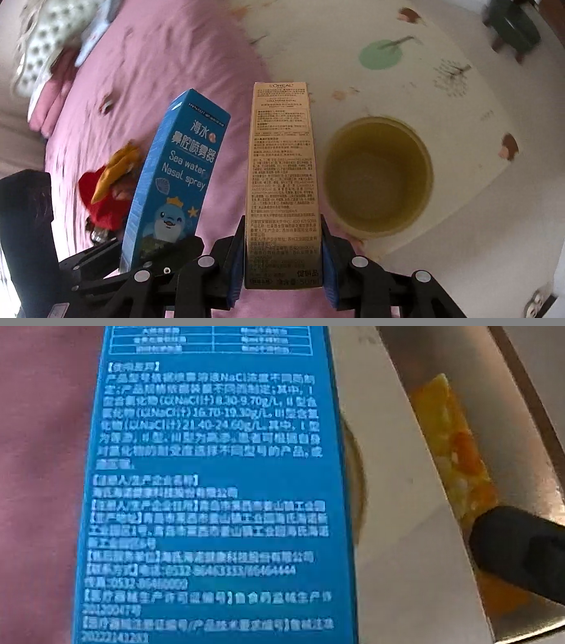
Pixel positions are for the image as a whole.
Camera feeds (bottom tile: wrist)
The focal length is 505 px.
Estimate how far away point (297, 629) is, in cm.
7.5
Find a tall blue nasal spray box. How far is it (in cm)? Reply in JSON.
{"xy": [214, 515], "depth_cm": 8.1}
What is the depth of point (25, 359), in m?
0.226
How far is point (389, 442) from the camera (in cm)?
96.3
